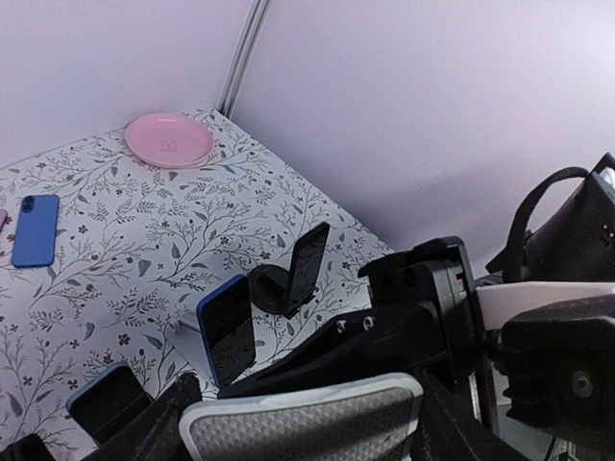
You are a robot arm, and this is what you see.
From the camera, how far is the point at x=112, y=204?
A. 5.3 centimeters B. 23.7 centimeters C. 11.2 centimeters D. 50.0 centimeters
D. 50.0 centimeters
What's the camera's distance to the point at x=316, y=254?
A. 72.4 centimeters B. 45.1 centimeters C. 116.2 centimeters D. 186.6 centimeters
B. 45.1 centimeters
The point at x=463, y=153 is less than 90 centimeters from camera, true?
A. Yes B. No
A. Yes
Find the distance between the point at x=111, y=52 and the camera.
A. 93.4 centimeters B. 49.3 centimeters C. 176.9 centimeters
B. 49.3 centimeters
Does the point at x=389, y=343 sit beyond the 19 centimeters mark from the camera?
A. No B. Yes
A. No
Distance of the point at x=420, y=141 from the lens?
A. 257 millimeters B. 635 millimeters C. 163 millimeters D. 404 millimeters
B. 635 millimeters
